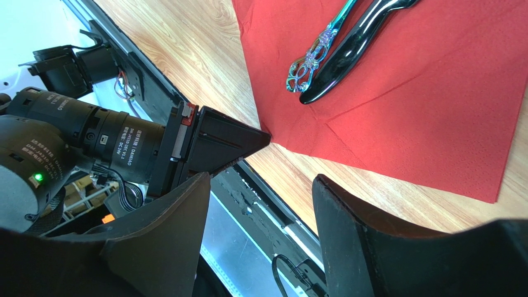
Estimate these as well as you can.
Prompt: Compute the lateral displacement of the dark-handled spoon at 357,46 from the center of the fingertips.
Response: 6.0 cm right

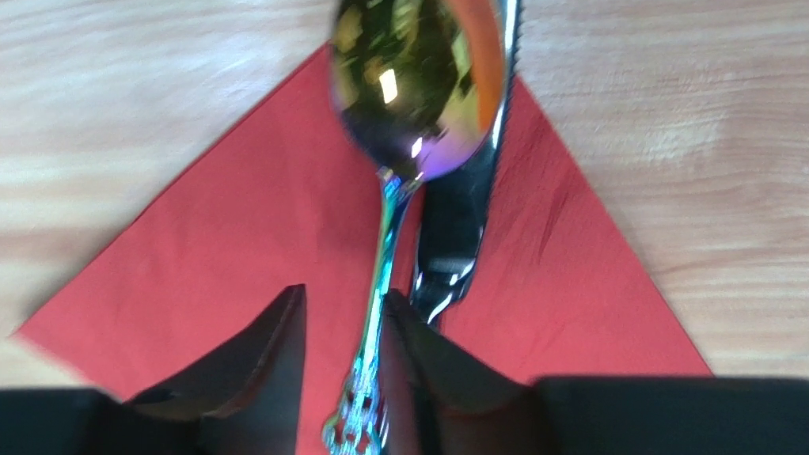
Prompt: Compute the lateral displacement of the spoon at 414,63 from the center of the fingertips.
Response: 1.6 cm right

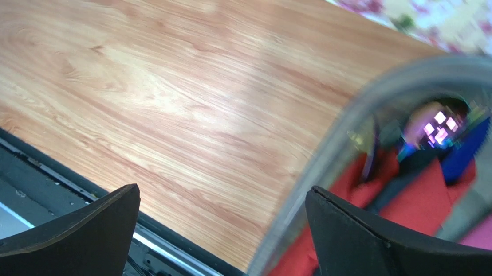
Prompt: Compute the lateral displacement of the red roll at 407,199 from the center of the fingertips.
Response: 17.0 cm right

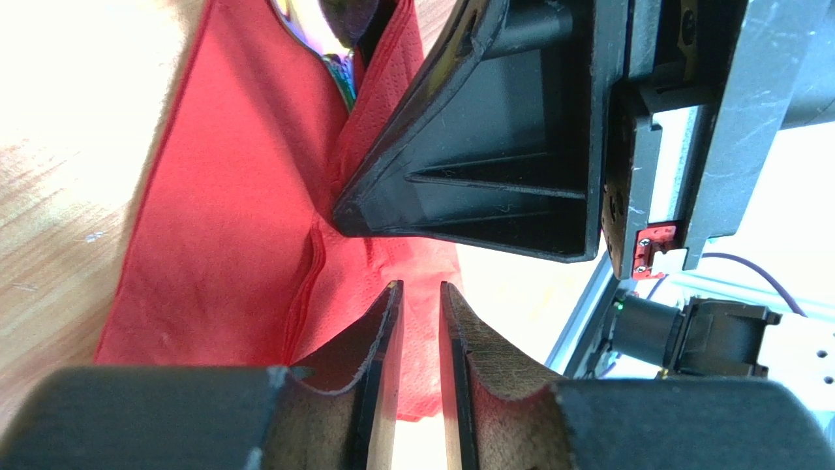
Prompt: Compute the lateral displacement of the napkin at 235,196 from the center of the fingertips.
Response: 5.2 cm left

